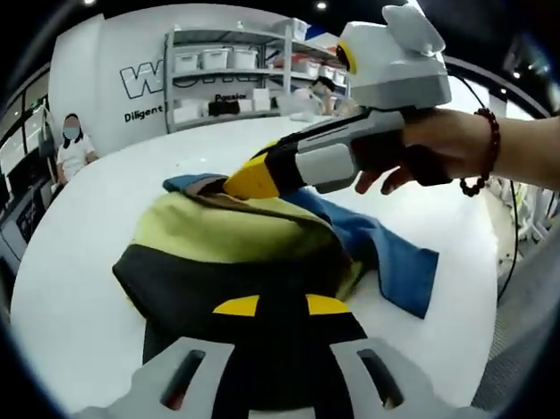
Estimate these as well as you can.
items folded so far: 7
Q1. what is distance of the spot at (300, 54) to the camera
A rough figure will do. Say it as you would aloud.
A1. two thousand five hundred eighty-two millimetres

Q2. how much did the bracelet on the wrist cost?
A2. i can't tell its price from a photo.

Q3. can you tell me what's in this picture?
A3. it's a fisheye view of a white table with yellow-green, black and blue cloth on it, a hand holding a gripper with yellow tips, another gripper in the foreground, and shelves and people in the background.

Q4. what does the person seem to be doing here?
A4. they seem to be handling or folding some cloth with hand-held grippers.

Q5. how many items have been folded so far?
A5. 7 items

